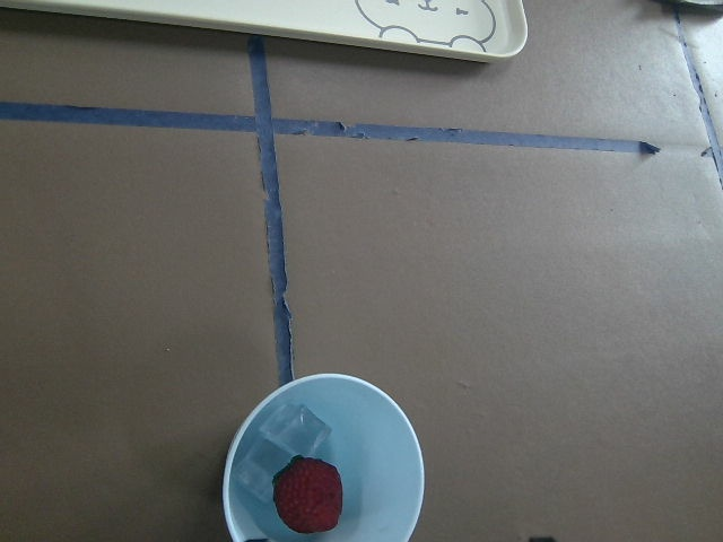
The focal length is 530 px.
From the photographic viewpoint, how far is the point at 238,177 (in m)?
0.299

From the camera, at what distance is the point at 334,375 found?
0.203 meters

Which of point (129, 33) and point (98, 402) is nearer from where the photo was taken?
point (98, 402)

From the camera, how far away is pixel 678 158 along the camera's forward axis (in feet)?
1.435

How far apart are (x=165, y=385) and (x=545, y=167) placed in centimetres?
29.3

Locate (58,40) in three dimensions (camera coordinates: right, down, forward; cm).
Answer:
(-16.4, -12.6, 28.1)

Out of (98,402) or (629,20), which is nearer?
(98,402)

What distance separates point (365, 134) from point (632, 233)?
22.0cm

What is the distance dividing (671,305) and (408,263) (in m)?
0.218

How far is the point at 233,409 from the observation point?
0.883ft

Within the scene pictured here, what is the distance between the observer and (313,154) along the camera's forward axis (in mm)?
319

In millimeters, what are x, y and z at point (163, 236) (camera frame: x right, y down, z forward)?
(-105, -20, 277)

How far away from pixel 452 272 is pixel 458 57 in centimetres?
15.8

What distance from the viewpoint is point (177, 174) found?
0.943 ft

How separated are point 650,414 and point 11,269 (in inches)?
15.59

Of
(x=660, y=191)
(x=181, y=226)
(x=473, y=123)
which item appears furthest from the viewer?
(x=660, y=191)

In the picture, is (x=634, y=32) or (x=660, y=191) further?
(x=634, y=32)

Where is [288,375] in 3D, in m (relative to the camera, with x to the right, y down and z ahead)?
(-0.040, 0.055, 0.283)

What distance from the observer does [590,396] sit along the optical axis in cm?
34.9

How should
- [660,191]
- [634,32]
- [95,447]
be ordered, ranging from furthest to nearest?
[634,32]
[660,191]
[95,447]

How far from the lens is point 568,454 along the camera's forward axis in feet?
1.091

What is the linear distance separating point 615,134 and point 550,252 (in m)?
0.129

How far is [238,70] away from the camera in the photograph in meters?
0.315
